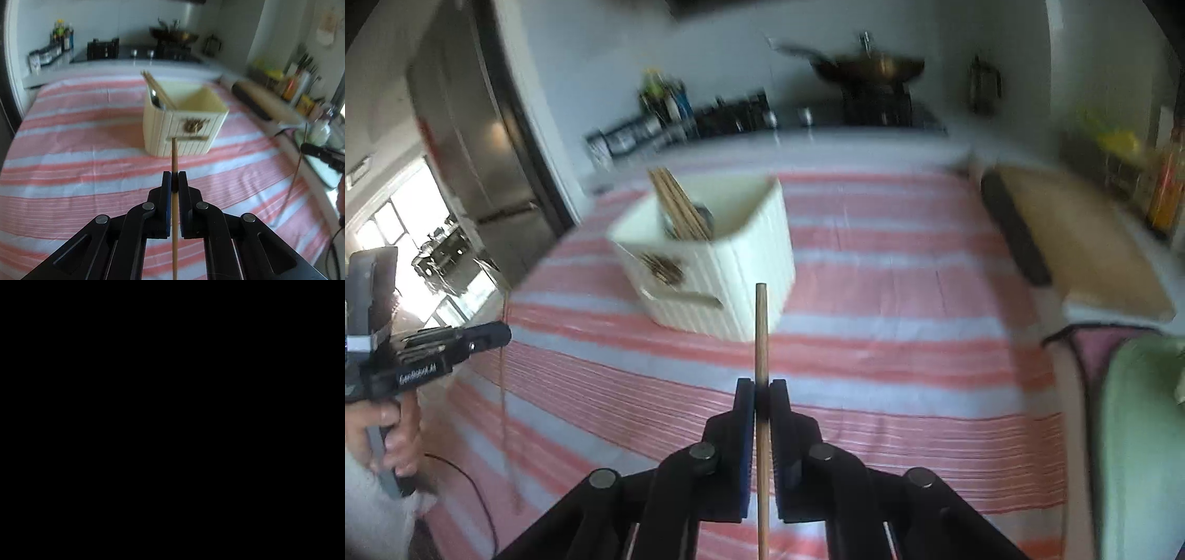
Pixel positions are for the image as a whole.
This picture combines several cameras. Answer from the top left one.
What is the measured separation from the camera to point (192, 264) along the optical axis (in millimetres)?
187

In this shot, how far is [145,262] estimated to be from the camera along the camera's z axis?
17.9cm

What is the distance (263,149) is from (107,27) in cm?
121.1

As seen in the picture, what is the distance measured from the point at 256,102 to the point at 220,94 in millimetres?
175

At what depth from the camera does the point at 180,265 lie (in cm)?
18.3

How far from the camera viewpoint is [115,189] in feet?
0.861

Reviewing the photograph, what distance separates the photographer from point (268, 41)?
2.301 feet

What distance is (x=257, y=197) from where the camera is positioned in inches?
11.89

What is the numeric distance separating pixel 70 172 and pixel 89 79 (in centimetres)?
41.4

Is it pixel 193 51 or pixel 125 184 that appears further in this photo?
pixel 193 51

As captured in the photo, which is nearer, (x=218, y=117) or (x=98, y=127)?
(x=218, y=117)

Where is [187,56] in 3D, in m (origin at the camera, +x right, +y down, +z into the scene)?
(0.091, -0.511, 0.820)

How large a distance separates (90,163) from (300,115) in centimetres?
104.5

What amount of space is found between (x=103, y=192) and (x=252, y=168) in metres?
0.368

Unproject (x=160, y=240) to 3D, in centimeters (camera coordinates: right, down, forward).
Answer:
(-2.0, 16.8, 21.3)

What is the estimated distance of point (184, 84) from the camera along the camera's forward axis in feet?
1.173

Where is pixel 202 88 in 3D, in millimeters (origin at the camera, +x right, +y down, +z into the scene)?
(77, -133, 369)

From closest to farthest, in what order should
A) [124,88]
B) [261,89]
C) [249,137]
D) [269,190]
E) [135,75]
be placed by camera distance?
[269,190], [249,137], [124,88], [135,75], [261,89]

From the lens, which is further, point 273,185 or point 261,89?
point 261,89

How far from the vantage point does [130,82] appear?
569mm

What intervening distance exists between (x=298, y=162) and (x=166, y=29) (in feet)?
2.753

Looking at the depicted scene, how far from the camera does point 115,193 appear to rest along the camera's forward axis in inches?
10.10

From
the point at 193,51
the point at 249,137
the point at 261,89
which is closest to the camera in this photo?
the point at 249,137
